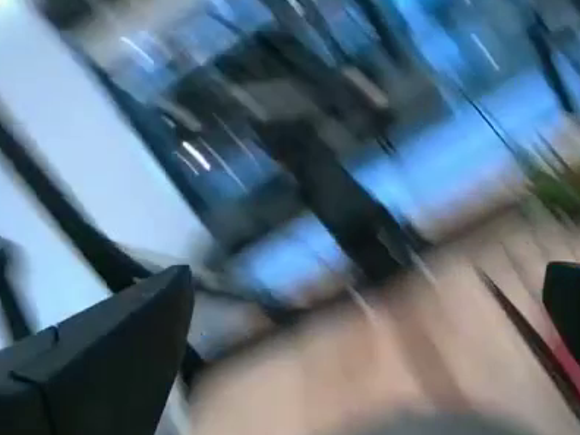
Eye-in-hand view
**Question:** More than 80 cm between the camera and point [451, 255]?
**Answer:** No.

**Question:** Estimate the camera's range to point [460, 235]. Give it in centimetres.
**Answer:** Its depth is about 66 cm.

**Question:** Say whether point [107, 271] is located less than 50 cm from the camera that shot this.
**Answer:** No.

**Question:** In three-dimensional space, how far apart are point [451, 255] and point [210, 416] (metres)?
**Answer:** 0.39 m

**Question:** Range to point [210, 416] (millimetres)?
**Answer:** I'd estimate 658 mm.

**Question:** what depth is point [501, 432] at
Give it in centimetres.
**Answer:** Estimated at 39 cm.

